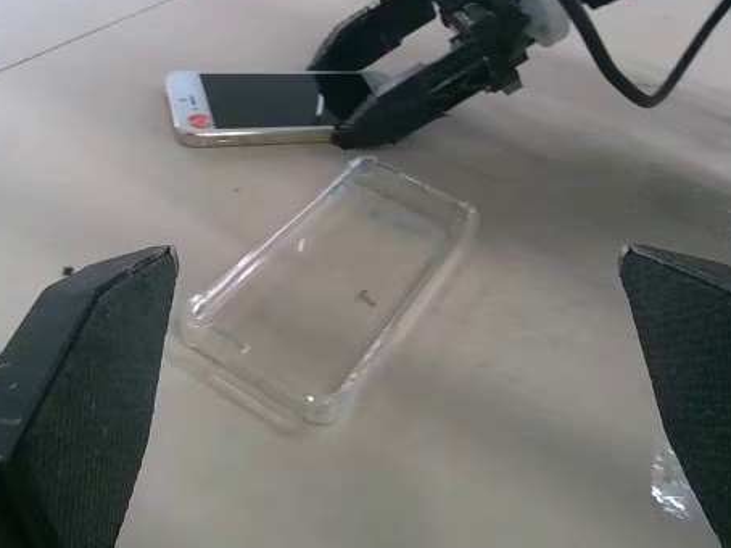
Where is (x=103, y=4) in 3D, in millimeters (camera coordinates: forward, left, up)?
(335, 145, 149)

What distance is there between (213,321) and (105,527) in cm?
12.8

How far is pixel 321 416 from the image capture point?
0.182 metres

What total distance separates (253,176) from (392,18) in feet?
0.402

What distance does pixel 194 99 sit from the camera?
0.279 metres

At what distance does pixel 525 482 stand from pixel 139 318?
13.0 centimetres

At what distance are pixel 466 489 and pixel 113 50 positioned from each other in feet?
0.852

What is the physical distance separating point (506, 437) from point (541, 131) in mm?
192

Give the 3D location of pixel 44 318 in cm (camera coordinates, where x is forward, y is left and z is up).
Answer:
(6.9, 3.6, -0.5)

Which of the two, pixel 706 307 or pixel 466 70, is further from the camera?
pixel 466 70

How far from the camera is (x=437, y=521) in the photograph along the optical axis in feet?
0.541

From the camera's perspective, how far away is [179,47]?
12.47 inches

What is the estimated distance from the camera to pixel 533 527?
16.8 centimetres

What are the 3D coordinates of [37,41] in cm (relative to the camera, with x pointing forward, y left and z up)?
(29.4, 15.9, 11.3)

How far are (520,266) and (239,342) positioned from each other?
0.115 meters

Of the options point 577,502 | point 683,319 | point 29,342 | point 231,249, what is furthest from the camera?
point 231,249

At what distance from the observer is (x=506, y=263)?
9.79 inches

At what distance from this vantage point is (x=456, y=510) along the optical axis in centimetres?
16.9

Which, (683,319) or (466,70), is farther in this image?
(466,70)

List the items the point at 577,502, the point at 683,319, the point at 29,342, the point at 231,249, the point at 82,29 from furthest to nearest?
the point at 82,29 → the point at 231,249 → the point at 577,502 → the point at 683,319 → the point at 29,342

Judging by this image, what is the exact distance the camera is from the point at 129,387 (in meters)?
0.080

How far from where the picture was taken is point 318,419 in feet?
0.595

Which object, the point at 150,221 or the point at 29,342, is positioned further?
the point at 150,221
